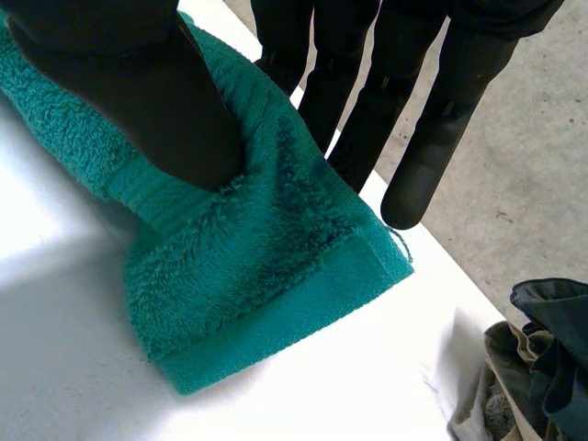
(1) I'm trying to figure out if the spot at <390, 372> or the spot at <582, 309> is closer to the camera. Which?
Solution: spot at <582, 309>
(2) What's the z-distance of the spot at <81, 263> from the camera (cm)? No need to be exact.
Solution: 16
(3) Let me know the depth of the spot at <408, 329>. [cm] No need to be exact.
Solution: 33
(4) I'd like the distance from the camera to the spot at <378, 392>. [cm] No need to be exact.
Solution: 24
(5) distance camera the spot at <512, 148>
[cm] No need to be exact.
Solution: 56
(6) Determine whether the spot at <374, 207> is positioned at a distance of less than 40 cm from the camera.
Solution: no
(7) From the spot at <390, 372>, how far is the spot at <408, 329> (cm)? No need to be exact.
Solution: 7
